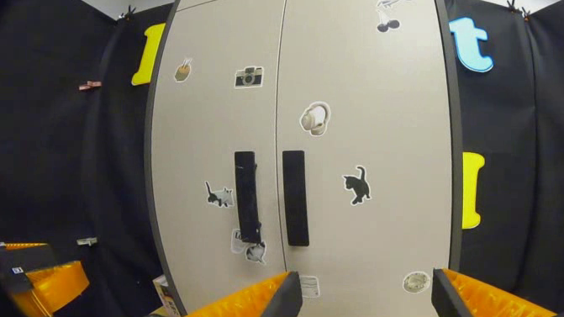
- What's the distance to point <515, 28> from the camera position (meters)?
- 0.636 meters.
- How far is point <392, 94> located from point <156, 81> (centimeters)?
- 42.0 centimeters.
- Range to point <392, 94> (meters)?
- 0.319 meters.
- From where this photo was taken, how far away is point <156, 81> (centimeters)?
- 45.8 centimeters.
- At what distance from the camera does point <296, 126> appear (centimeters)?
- 36.4 centimeters.
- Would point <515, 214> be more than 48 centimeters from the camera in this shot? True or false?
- True.
